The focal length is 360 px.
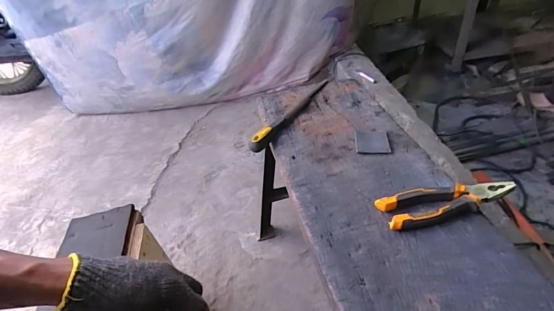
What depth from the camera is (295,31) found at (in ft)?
4.924

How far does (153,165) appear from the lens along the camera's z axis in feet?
4.399

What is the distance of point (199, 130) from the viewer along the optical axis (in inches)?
58.60

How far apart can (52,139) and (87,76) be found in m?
0.341

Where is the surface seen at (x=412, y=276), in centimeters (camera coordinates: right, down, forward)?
(16.8, 15.0, 44.0)

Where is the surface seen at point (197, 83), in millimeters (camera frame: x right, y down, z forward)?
(-342, -311, 1537)

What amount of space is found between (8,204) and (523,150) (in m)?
2.039

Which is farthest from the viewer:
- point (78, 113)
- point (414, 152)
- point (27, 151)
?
point (78, 113)

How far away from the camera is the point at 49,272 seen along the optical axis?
328mm

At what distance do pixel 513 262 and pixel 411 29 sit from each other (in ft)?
6.661

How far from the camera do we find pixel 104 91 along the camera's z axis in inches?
60.01

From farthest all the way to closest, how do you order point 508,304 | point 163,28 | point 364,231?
1. point 163,28
2. point 364,231
3. point 508,304

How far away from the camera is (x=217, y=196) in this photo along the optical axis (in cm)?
117.6

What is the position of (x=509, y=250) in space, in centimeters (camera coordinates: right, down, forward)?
(29.4, 12.0, 44.9)

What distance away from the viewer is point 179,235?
105.9 centimetres

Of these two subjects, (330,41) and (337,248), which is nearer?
(337,248)

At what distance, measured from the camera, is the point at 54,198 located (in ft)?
4.149

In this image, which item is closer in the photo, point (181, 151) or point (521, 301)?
point (521, 301)

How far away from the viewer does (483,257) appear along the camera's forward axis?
1.457 feet

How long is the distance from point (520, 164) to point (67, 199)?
178.7 centimetres

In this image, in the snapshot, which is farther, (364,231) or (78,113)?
(78,113)

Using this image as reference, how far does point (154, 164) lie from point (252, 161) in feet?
1.241

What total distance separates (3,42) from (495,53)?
8.508 feet
